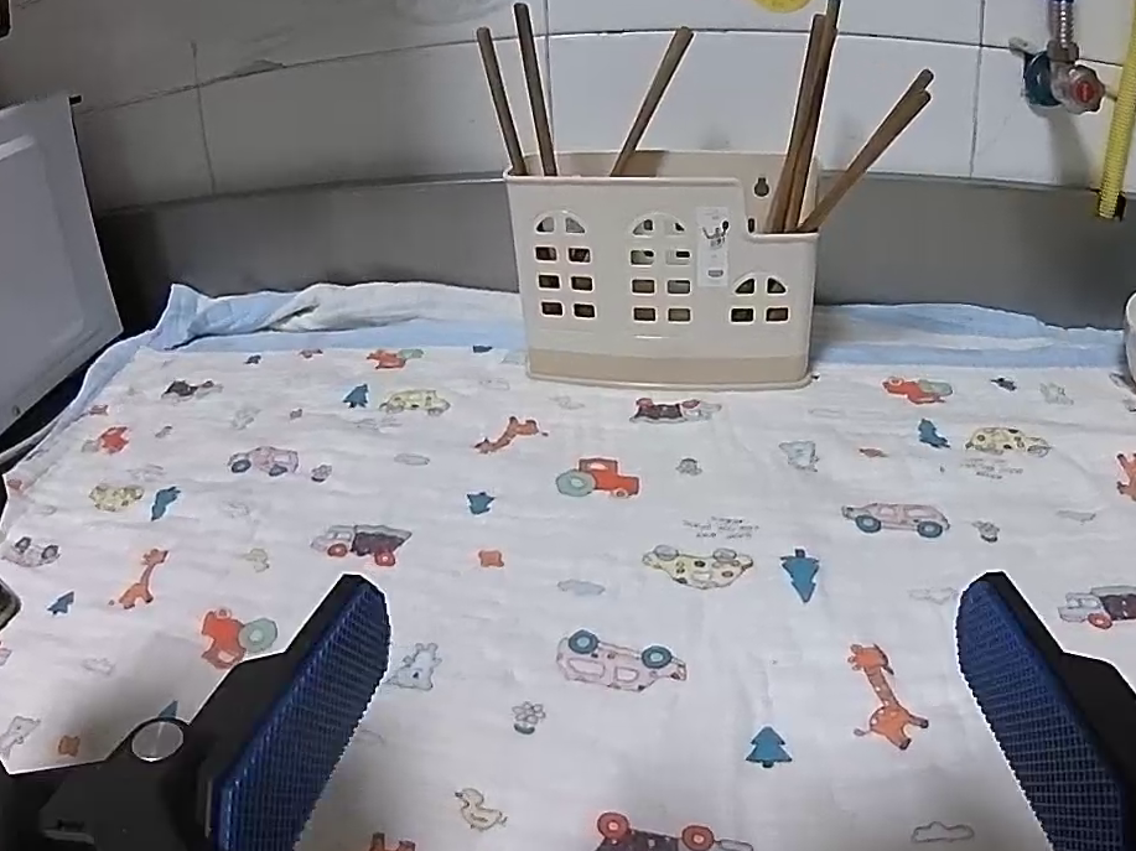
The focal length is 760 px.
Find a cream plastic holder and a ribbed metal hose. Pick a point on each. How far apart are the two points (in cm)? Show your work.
Cream plastic holder: at (652, 279), depth ≈ 47.2 cm
Ribbed metal hose: at (1064, 10), depth ≈ 46.0 cm
Difference across the image ≈ 36.7 cm
Depth difference = 47.2 − 46.0 = 1.2 cm
Total distance = √(difference across the image² + depth difference²) = √(36.7² + 1.2²) = 36.7 cm
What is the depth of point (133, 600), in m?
0.320
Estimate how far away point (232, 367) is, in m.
0.546
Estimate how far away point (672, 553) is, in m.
0.367
